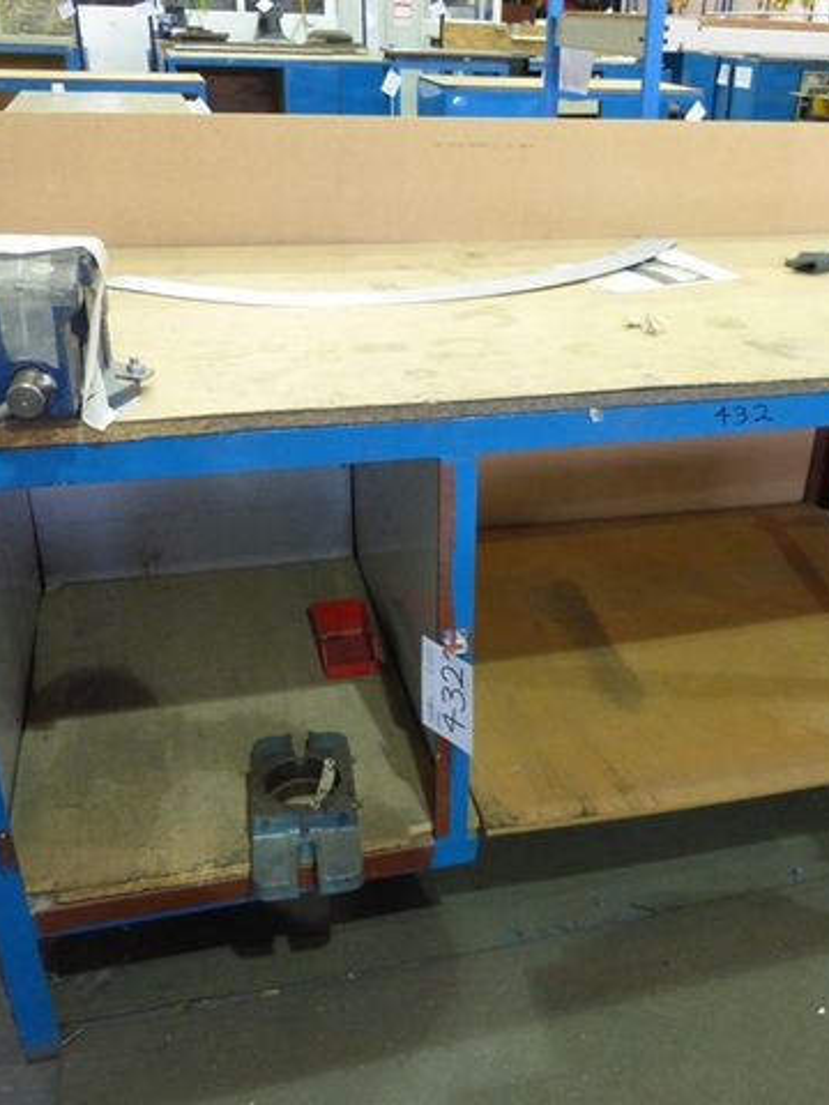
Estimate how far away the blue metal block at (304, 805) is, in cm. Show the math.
Endpoints: (288, 733), (288, 900)
Actual span ≈ 23.3 cm
Span in the image = 900 − 733 = 167 px
Focal length ≈ 1060 px
Depth = focal length × actual span / span in the image = 1060 × 23.3 / 167 = 147.9 cm
